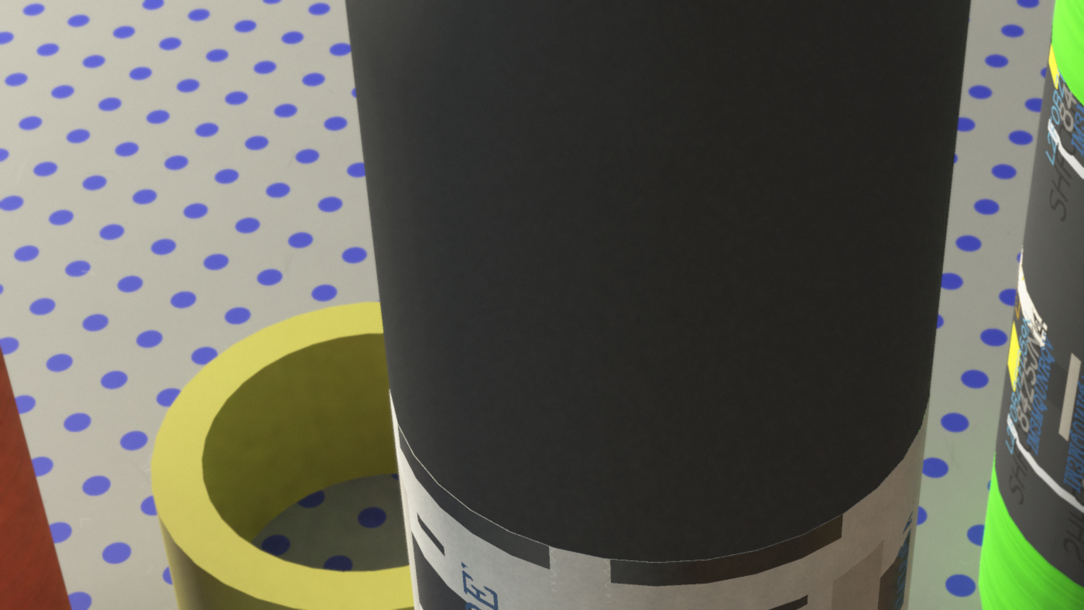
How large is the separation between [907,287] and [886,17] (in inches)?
1.88

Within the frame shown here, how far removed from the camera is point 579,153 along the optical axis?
28.4 cm

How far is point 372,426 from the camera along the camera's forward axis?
21.80 inches

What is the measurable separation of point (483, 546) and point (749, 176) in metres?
0.088

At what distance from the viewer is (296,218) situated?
0.644 meters

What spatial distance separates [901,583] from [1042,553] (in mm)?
119

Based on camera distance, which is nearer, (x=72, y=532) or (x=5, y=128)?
(x=72, y=532)

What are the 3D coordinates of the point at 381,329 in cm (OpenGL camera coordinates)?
(-3.8, -0.6, -53.4)

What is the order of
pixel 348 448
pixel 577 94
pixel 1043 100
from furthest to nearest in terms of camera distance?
pixel 348 448, pixel 1043 100, pixel 577 94

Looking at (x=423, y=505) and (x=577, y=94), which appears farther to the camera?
(x=423, y=505)

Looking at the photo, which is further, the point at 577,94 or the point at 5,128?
the point at 5,128

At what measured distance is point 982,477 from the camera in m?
0.556

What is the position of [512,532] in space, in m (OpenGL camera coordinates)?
(-0.004, -0.034, -0.338)

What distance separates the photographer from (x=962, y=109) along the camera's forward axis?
0.670m

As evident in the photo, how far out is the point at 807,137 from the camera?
0.285 metres

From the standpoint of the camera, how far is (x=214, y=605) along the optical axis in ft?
1.592

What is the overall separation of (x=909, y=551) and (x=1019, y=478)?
118 mm

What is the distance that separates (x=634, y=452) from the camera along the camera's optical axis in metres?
0.318

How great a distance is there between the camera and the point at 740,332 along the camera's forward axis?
0.996 feet

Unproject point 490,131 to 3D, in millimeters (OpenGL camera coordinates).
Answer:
(-7, 22, -287)

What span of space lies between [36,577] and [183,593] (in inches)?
1.53

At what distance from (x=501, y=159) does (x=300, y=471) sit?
0.276 meters

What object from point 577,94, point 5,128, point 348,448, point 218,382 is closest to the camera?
point 577,94
